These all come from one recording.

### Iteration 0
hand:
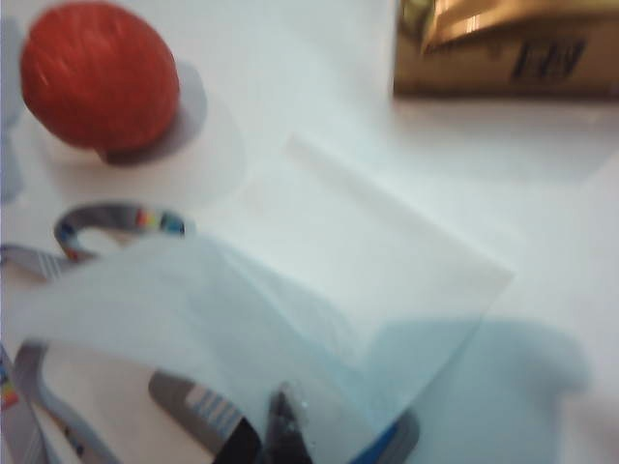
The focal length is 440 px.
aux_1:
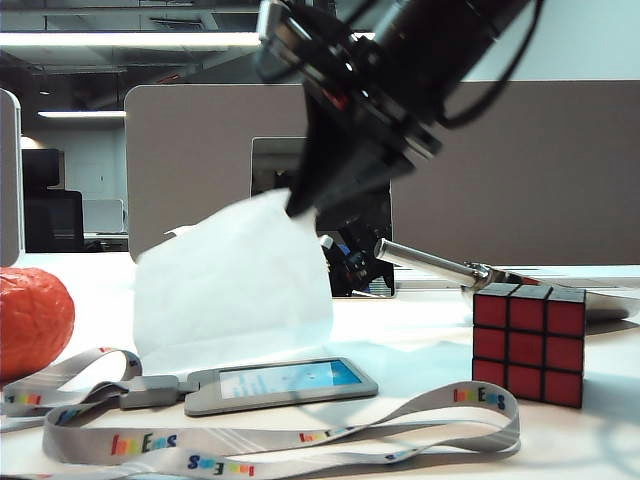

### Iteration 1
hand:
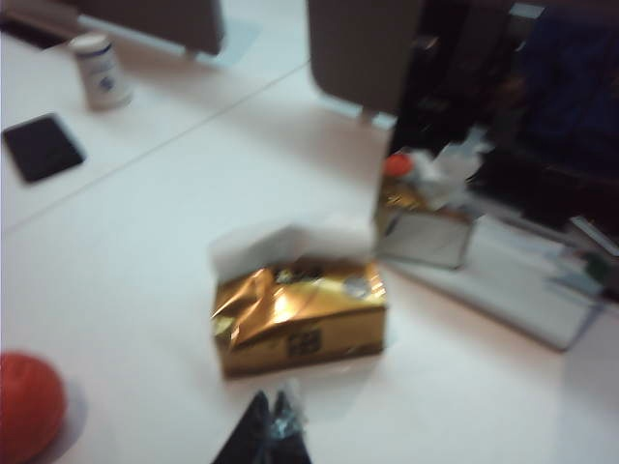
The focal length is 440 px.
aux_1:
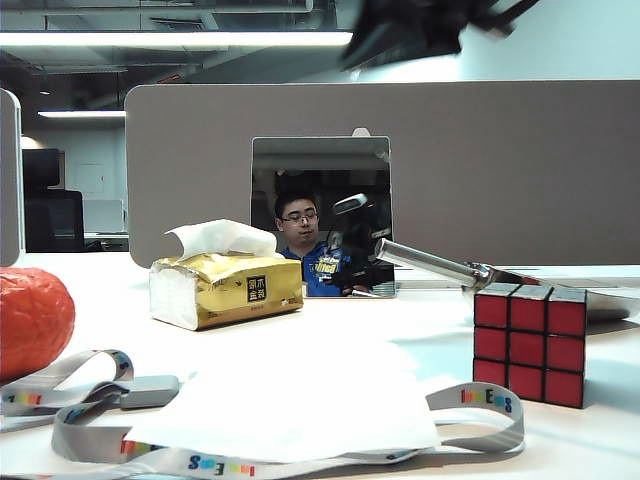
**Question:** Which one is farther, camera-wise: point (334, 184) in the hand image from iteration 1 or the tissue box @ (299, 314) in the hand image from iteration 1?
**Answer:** point (334, 184) in the hand image from iteration 1

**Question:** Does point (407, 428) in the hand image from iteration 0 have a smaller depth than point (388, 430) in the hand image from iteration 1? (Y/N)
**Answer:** Y

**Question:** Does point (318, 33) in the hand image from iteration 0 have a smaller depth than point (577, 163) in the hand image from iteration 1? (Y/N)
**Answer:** Y

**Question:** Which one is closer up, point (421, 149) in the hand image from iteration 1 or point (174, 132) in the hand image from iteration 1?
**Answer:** point (421, 149) in the hand image from iteration 1

